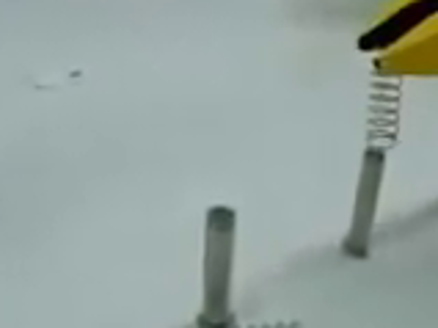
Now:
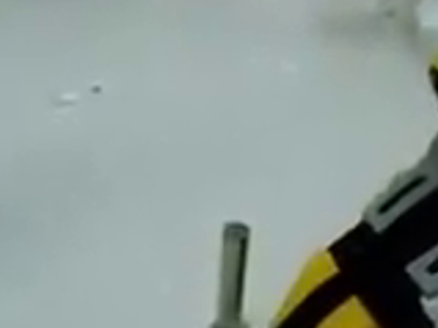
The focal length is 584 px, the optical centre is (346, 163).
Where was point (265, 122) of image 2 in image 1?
[250, 105]
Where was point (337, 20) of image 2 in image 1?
[320, 1]
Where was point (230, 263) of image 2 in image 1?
[214, 251]
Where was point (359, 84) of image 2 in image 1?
[345, 64]
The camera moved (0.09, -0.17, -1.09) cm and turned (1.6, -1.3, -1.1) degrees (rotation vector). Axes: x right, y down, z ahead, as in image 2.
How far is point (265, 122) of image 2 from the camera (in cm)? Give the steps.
Same point in image 1: (250, 105)
Lens distortion: small
With the camera's turn undone = (250, 105) rotated by (-1.6, 1.3, 1.1) degrees = (265, 120)
Shift in y = 120 − 122 = -2 px, too small to triangulate
Estimated depth ≈ 51.1 cm
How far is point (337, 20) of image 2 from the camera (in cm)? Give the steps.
Same point in image 1: (320, 1)
Lens distortion: small
With the camera's turn undone = (320, 1) rotated by (-1.6, 1.3, 1.1) degrees = (336, 18)
Shift in y = 18 − 20 = -2 px, too small to triangulate
Estimated depth ≈ 99.7 cm
